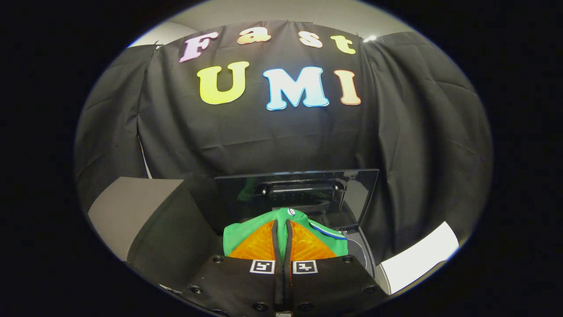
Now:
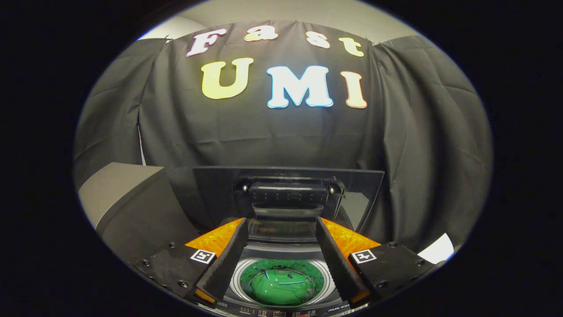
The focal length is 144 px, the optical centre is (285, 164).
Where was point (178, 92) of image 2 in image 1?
[175, 100]
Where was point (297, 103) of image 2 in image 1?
[295, 104]
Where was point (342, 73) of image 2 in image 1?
[336, 72]
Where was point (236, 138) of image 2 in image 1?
[239, 141]
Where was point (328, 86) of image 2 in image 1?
[324, 86]
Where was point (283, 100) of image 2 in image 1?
[281, 102]
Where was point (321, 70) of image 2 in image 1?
[315, 71]
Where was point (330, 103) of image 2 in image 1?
[326, 102]
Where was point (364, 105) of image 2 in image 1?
[358, 101]
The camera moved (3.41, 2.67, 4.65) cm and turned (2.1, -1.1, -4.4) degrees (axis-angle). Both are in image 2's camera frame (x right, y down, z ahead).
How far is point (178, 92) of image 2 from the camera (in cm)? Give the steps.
Match in image 1: (175, 100)
Lens distortion: too large to triangulate
Depth ≈ 59.3 cm
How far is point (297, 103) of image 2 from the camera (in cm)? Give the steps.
Match in image 1: (295, 104)
Lens distortion: too large to triangulate
Depth ≈ 72.2 cm
